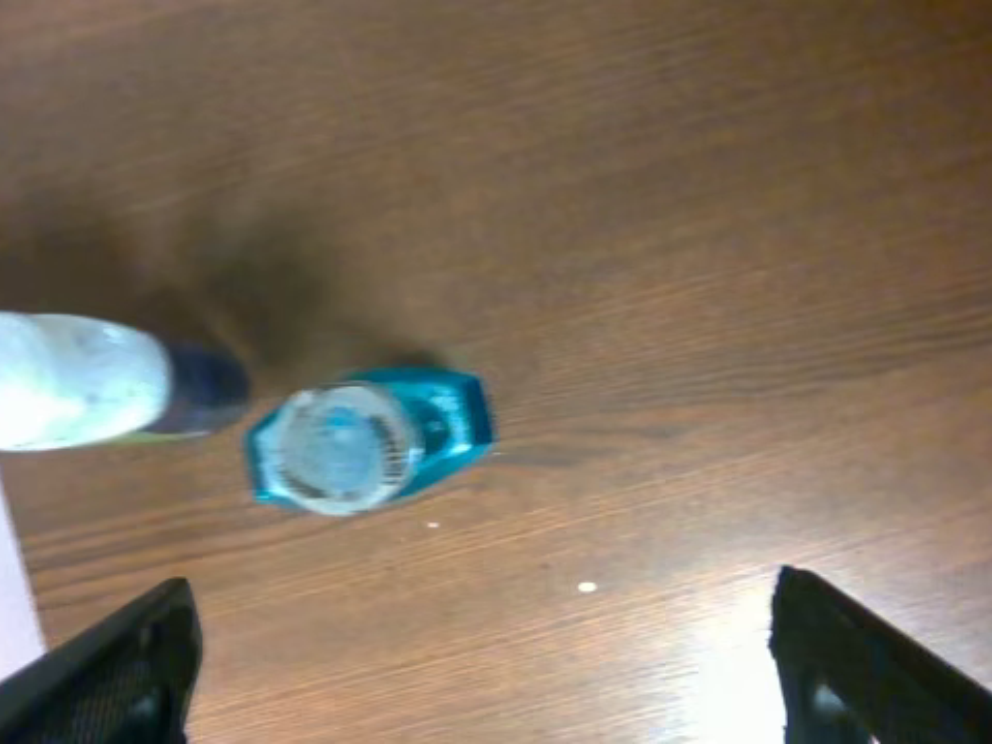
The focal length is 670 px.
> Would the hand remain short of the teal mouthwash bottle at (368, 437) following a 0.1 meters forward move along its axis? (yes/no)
No.
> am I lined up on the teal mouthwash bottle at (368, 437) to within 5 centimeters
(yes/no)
Yes.
